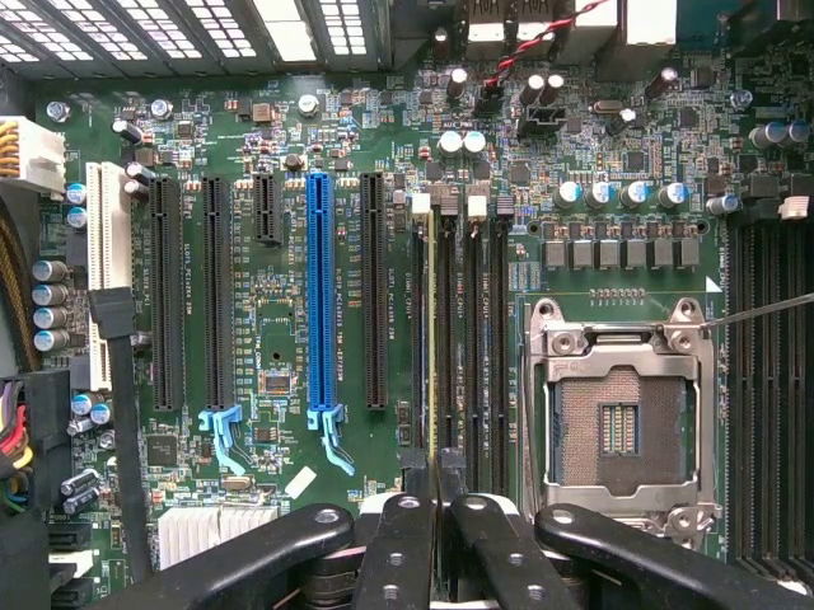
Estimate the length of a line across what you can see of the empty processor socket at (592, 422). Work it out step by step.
Actual size ≈ 7.7 cm
Edges: (525, 422), (715, 424)
Apparent size = √((715 − 525)² + (424 − 422)²) = 190 px
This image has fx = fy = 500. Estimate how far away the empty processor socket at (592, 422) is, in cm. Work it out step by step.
Depth = focal length × actual size / apparent size = 500 × 7.7 / 190 = 20.3 cm
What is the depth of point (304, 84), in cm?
20.1
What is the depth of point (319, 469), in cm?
20.3
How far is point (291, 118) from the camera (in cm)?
20.1
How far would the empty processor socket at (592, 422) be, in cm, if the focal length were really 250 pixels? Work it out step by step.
Depth = focal length × actual size / apparent size = 250 × 7.7 / 190 = 10.1 cm
